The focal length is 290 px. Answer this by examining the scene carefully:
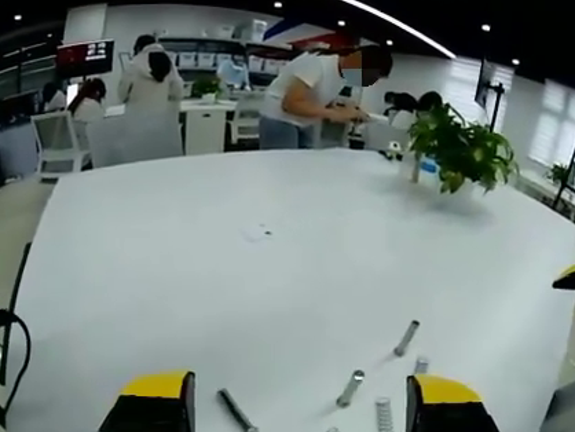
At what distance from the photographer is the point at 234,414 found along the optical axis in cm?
23.7

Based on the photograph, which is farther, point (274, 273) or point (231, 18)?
point (231, 18)

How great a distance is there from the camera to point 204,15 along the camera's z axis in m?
4.651

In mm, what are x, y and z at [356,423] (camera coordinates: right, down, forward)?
(70, 214, 240)

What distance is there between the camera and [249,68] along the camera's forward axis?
506.0 centimetres

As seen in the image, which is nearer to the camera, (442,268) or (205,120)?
(442,268)

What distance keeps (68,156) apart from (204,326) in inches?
84.07

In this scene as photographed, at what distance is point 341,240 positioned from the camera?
0.591 meters

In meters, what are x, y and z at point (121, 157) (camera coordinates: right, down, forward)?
(-0.644, -0.239, 0.988)

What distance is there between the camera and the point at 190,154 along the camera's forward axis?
113.57 inches

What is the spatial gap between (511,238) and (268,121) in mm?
1249

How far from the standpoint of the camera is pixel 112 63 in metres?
2.402

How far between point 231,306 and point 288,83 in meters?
1.245

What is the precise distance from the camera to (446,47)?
15.634ft

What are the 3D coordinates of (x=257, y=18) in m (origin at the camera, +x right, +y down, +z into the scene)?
(-0.679, -4.128, 5.039)

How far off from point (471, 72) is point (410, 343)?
21.419 feet

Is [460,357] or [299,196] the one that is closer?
[460,357]

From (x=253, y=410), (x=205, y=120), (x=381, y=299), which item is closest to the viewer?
(x=253, y=410)

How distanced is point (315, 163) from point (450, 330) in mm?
852

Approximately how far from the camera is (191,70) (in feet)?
15.636

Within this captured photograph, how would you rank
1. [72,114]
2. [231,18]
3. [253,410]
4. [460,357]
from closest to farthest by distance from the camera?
[253,410] → [460,357] → [72,114] → [231,18]

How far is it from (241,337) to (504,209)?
3.981ft

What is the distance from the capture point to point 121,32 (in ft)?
13.789
